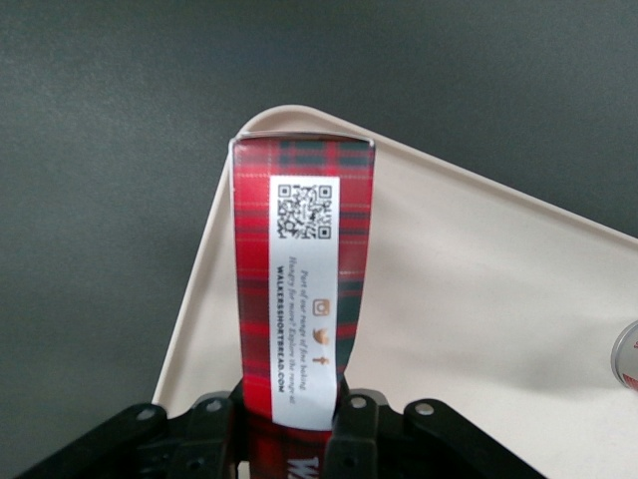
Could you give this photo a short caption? Gripper holding a shortbread box over a tray
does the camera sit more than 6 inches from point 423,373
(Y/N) Y
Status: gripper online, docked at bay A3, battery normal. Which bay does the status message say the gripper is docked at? Bay A3
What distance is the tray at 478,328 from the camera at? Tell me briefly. Along the camera's viewing axis, the tray at 478,328 is 9.6 inches out.
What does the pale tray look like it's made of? It looks like it's made of smooth, molded plastic.
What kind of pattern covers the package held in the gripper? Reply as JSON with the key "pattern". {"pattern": "tartan plaid"}
